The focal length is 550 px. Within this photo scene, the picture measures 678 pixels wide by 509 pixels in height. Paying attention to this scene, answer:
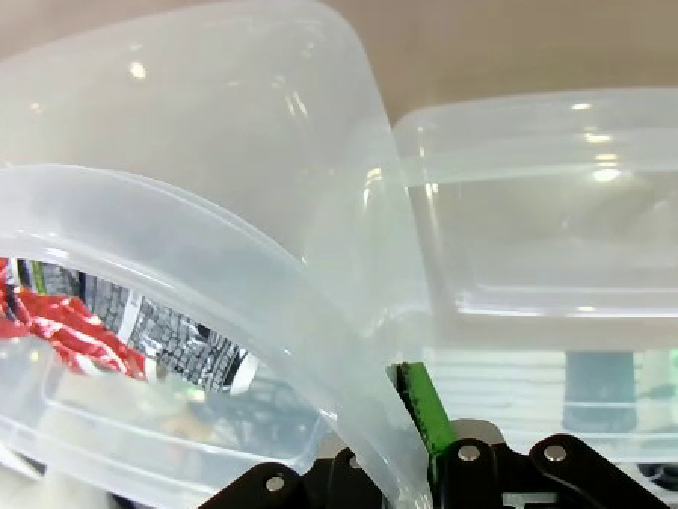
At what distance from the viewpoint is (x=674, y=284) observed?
306 mm

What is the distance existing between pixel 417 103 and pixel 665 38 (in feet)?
0.436

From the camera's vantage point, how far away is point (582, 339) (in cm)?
36.0

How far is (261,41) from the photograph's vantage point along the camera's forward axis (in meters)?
0.276

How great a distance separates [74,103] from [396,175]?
0.218m

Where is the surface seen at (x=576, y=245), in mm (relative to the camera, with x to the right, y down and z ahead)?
(143, -6, 311)

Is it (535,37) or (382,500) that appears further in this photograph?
(535,37)

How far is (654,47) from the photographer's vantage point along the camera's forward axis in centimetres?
21.9

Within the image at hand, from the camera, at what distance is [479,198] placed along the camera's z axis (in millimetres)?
311

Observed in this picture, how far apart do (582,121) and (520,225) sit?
0.079m

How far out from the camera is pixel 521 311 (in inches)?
14.24

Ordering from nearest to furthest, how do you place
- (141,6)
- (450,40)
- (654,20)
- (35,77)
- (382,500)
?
1. (382,500)
2. (654,20)
3. (450,40)
4. (141,6)
5. (35,77)

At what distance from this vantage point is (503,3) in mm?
232

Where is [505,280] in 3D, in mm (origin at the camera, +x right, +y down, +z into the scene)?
(109, 17, 348)

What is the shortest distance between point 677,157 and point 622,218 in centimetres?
5.1

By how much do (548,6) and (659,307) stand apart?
21.6cm

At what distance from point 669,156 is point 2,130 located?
45.7cm

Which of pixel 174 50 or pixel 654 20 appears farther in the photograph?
pixel 174 50

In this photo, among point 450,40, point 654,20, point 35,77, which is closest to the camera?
point 654,20

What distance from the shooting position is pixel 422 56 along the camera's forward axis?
10.38 inches

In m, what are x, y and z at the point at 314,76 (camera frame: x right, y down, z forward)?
(-0.014, -0.094, 0.281)

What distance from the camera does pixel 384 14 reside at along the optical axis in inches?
9.99
